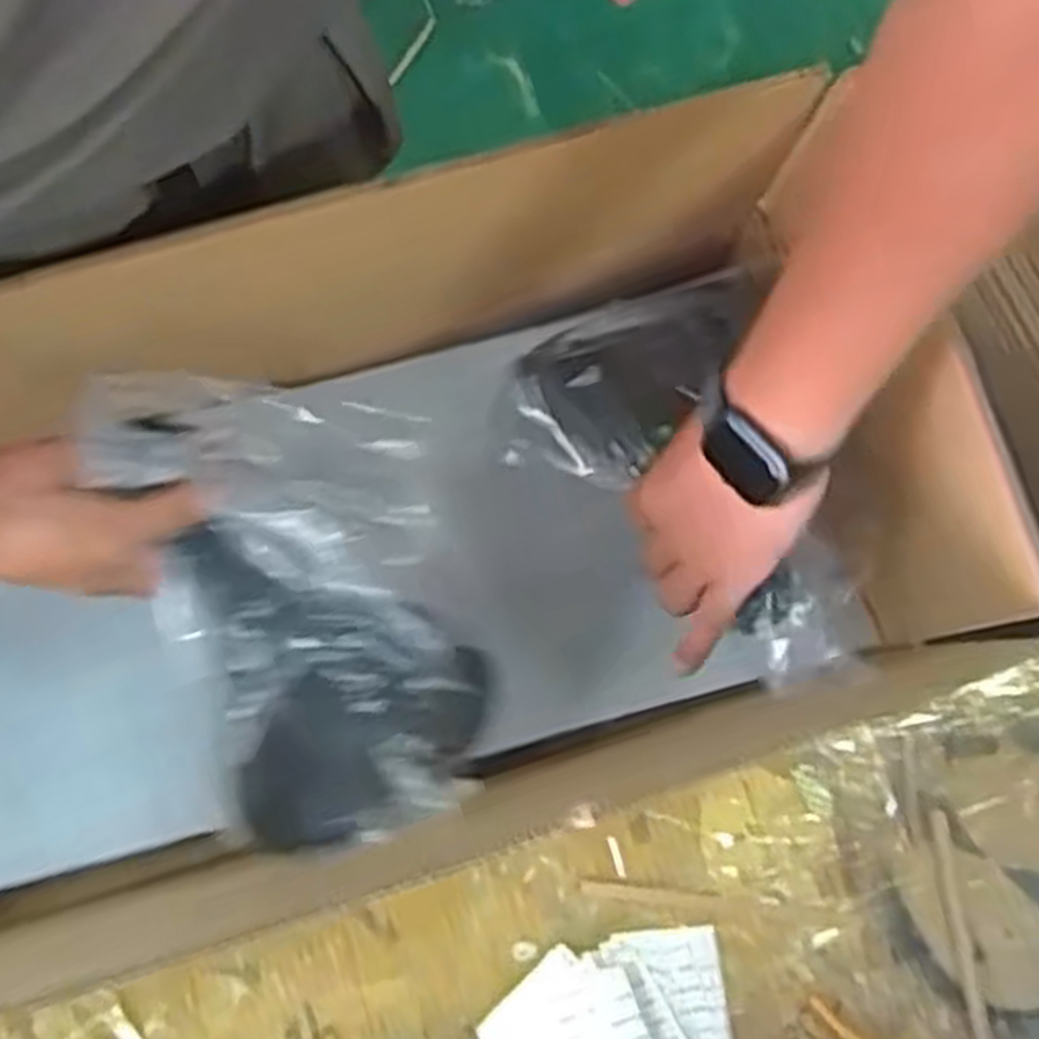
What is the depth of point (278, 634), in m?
0.56
